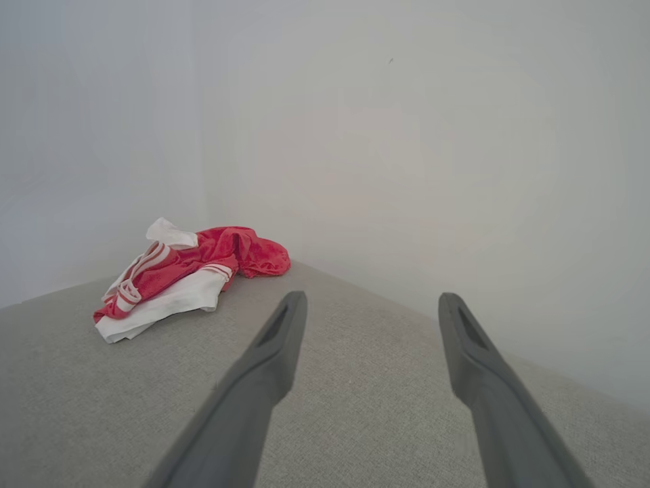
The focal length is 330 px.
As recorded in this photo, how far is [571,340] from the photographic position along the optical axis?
469mm

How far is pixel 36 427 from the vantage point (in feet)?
0.94

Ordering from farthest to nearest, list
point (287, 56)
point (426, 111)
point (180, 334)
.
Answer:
1. point (287, 56)
2. point (426, 111)
3. point (180, 334)

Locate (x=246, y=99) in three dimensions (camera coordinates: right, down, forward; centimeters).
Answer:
(-17.3, -32.2, 77.5)

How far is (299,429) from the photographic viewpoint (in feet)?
0.89

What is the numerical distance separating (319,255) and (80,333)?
1.466 ft

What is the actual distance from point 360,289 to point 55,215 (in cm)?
71.5

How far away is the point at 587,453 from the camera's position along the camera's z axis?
0.826ft

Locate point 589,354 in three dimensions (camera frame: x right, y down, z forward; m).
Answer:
(0.399, 0.169, 0.458)

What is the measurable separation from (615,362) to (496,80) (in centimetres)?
44.5

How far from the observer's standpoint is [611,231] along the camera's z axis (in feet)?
1.32

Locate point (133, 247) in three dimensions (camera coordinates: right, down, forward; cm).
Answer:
(-49.6, 1.0, 93.5)

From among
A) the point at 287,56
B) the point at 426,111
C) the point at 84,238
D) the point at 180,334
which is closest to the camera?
the point at 180,334

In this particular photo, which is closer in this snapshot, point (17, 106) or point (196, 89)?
point (17, 106)

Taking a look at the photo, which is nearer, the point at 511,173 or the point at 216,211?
the point at 511,173

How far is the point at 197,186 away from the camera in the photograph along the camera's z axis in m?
0.99

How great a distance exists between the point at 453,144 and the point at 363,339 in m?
0.33

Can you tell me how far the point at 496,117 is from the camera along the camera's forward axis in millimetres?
451

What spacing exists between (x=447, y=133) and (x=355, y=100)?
18.0 centimetres

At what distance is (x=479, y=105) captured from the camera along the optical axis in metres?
0.46

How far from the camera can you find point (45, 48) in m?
0.69

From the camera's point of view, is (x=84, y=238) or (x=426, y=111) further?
(x=84, y=238)

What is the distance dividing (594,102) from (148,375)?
58.6 cm
